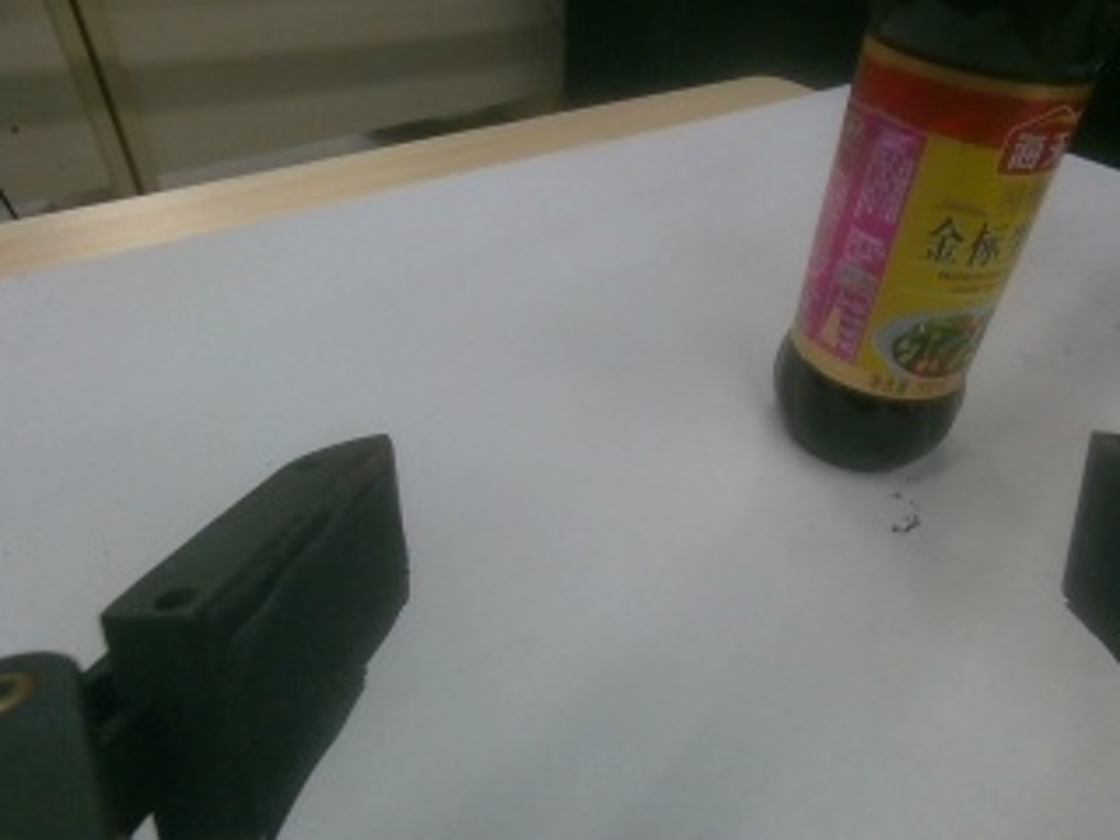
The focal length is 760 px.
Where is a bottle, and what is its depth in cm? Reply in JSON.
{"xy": [978, 68], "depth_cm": 17.9}
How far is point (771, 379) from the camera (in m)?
0.303
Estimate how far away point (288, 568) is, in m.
0.069
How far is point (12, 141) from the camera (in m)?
1.118
